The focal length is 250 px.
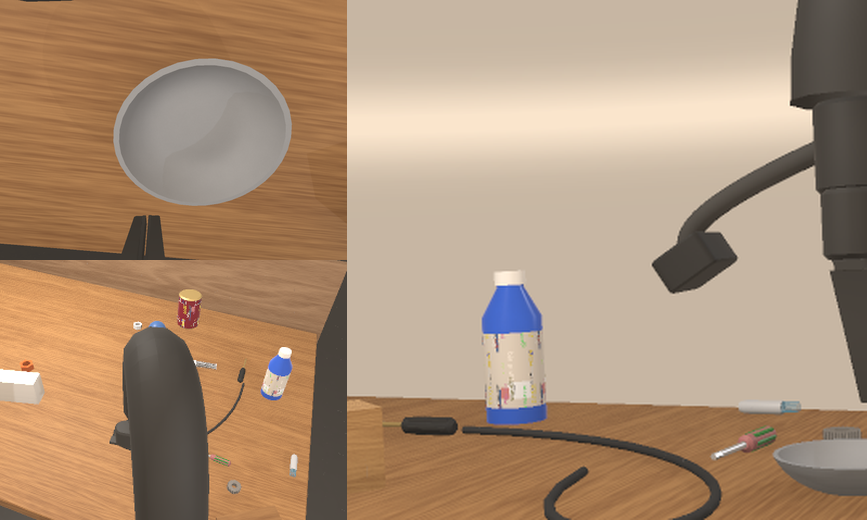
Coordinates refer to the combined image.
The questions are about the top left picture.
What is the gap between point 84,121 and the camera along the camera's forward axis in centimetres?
15.3

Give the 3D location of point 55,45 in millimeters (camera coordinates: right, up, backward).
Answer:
(-60, 43, -129)

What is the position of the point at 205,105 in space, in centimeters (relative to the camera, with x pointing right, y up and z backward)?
(1.8, 1.4, -14.3)

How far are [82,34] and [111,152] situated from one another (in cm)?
7.3

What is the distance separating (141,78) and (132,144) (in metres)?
0.038

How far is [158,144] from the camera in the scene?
15.7 cm

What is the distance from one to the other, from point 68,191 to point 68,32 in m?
0.113

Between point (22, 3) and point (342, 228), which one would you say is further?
point (342, 228)

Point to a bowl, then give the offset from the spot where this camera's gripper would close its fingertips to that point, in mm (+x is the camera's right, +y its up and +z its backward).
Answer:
(202, 131), offset (29, 39, -39)

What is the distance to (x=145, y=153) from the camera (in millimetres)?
154

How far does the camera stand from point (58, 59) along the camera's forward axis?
133 mm

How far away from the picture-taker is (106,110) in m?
0.149

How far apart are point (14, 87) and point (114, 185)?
0.088m

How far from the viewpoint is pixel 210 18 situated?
0.402 ft

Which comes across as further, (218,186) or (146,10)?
(218,186)

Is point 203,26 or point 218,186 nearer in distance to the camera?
point 203,26

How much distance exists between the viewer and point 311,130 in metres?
0.158

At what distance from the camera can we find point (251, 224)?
0.674 feet
